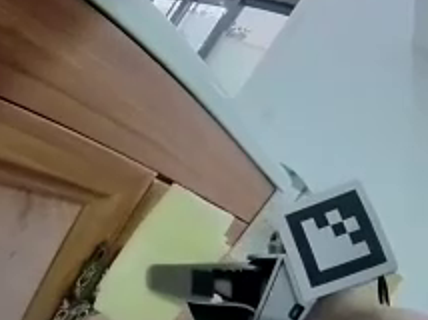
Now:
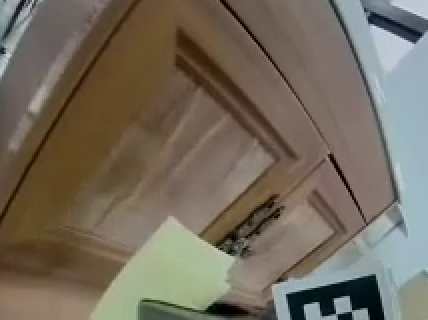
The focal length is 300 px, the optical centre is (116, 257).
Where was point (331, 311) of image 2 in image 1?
moved
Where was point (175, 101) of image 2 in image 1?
out of view
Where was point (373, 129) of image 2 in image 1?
[209, 129]
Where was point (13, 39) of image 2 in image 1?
out of view
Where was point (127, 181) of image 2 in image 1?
out of view
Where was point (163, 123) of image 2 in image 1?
out of view
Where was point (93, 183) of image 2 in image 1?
out of view
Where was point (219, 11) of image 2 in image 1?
out of view
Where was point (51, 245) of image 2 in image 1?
out of view
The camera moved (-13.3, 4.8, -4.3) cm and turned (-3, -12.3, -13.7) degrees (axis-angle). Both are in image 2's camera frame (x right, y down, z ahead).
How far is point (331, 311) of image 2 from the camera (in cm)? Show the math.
In image 1: it moved, so can't triangulate
Depth: about 14.3 cm
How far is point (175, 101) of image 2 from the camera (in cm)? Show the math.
In image 1: out of view, so can't triangulate
Depth: about 22.0 cm
